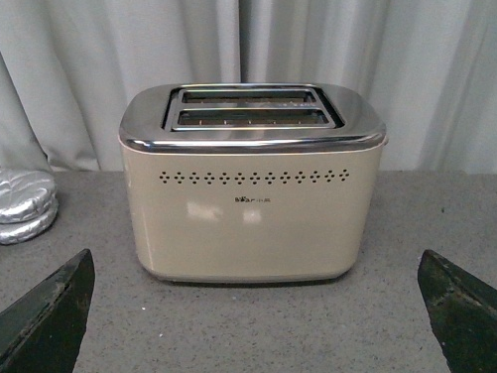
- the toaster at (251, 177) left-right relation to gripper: right
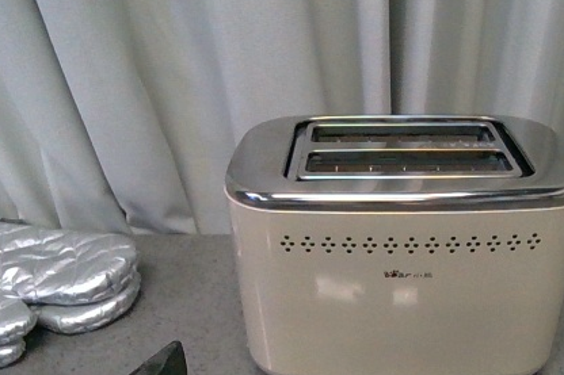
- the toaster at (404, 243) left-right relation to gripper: right
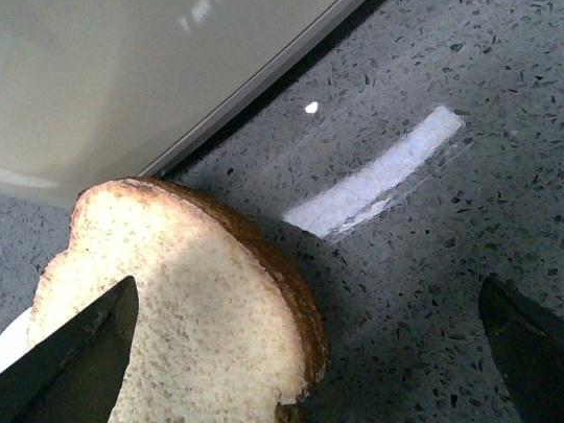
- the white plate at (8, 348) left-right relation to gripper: left
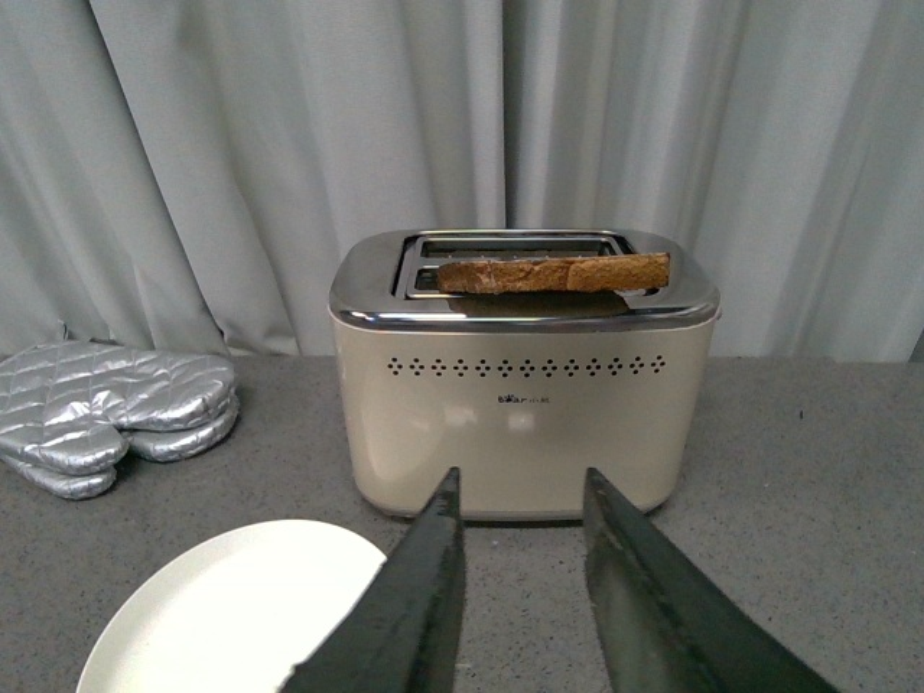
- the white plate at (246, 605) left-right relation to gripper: left
